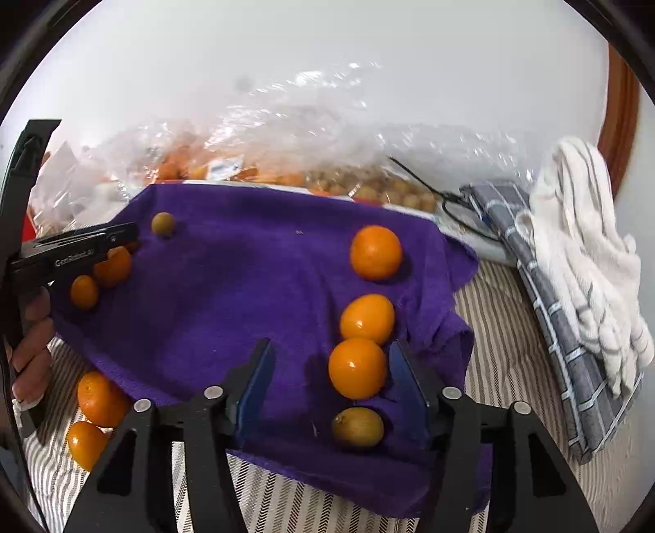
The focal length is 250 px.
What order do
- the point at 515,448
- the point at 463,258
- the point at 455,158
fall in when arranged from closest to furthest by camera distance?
1. the point at 515,448
2. the point at 463,258
3. the point at 455,158

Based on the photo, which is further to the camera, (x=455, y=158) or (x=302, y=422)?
(x=455, y=158)

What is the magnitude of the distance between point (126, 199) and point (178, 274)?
22.1cm

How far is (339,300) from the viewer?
182mm

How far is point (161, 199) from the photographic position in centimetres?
23.9

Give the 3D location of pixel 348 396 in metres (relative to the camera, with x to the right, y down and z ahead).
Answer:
(0.009, 0.061, 0.121)

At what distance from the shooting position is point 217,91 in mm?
289

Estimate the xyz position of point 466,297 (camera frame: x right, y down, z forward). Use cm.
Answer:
(12.0, 1.7, 20.3)

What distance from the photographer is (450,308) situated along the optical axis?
5.60 inches

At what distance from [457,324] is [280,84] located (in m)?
0.353

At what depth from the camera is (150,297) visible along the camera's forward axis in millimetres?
169

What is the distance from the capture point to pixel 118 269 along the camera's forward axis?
0.164 m

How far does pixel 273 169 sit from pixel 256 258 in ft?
0.446

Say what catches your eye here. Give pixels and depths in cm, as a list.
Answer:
- shiny orange fruit [357,368]: 11.8 cm
- towel [245,287]: 18.7 cm

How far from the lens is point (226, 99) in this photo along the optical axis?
296mm

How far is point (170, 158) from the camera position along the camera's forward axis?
0.279m

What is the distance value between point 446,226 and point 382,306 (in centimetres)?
13.5
